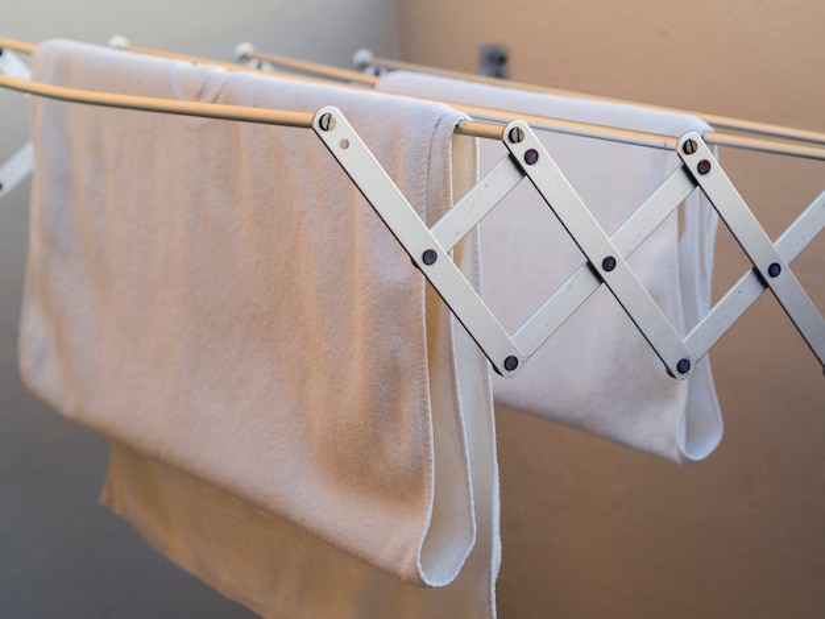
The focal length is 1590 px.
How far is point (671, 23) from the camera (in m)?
1.589
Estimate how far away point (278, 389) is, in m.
1.222
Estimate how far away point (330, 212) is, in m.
1.146
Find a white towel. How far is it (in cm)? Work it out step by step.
Pixel: (249, 302)
Edges: (36, 53), (467, 555)
Size in the image = sqrt((467 - 36)^2 + (555 - 53)^2) = 662 px
Physical size: about 51.0 cm
Distance = focal length * physical size / size in the image = 1590 * 51.0 / 662 = 122.5 cm
